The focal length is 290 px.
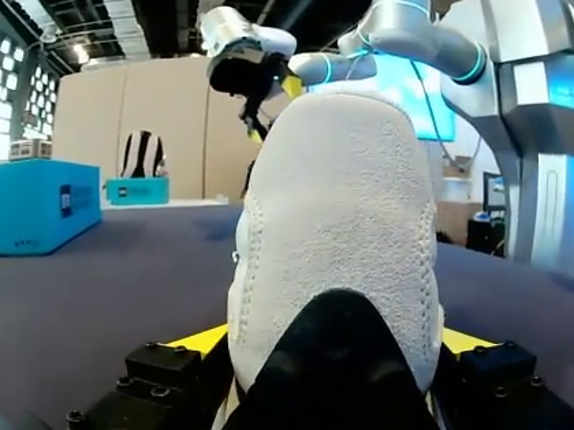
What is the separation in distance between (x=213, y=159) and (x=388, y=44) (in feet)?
6.418

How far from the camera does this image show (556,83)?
31.6 cm

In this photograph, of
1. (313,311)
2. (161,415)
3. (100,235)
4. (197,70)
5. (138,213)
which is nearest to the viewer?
(161,415)

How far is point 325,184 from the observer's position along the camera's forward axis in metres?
0.092

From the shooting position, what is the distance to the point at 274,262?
9.0cm

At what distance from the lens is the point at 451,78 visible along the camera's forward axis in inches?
22.84

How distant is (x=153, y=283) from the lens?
0.888 ft

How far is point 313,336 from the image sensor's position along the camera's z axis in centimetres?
7.4

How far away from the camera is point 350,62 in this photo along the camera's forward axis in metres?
0.757

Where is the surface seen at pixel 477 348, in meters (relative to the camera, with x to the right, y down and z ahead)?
(0.061, 0.045, 0.073)

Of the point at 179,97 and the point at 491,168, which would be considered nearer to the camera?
the point at 179,97

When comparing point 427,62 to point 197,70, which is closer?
point 427,62

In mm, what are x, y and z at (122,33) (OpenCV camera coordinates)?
(-3216, -3294, 3934)

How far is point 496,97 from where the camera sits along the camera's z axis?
49.4 cm

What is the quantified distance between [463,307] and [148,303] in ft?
0.884

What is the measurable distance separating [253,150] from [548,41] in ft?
7.041

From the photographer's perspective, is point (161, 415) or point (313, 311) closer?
point (161, 415)

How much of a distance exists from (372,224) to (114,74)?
275.0 cm

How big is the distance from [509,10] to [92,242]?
2.982ft

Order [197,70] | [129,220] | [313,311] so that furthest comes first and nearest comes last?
[197,70], [129,220], [313,311]

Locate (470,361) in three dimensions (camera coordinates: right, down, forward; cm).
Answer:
(5.6, 4.7, 6.8)

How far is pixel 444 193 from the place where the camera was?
2797 mm

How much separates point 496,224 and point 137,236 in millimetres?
2567
